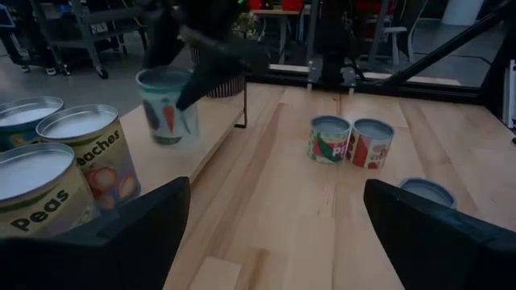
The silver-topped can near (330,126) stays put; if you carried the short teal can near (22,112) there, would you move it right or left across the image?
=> right
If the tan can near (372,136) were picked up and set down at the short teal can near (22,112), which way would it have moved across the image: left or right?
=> left
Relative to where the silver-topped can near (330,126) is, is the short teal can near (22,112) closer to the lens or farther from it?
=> closer
